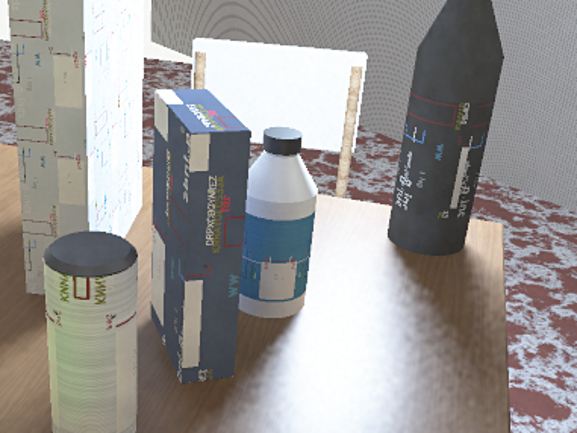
<question>What distance is there between the can at (93, 341) and point (229, 117), in centimetres? Answer in JSON.</question>
<answer>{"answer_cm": 17.1}</answer>
<question>Estimate the camera's range to point (18, 44). (Unit: centimetres) Answer in JSON.</question>
<answer>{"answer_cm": 57.7}</answer>
<question>Please tell me the depth of point (77, 401) as seen from the camera. (Unit: centimetres) Answer in JSON.</question>
<answer>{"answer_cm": 46.7}</answer>
<question>does the camera sit more than 39 cm from the box at (197, 230)
Answer in JSON.</question>
<answer>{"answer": true}</answer>
<question>From where this photo was taken, how far away is the can at (93, 341), in centimetres? Answer in JSON.</question>
<answer>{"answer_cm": 45.0}</answer>
